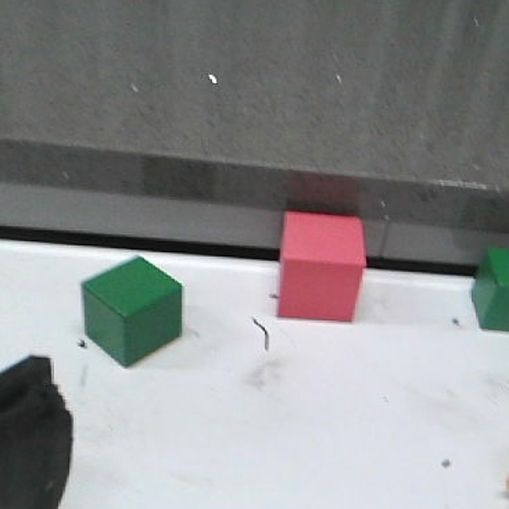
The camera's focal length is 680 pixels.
- In image pixel coordinates, with x growing rightward, does the pink cube at <323, 244> have a smaller x value than the green cube at <132, 303>?
[a] no
[b] yes
- [a] no
- If the camera rolled a half turn around its lens axis, which side of the image would the green cube at <132, 303> be on, right or left?
[a] left
[b] right
- [b] right
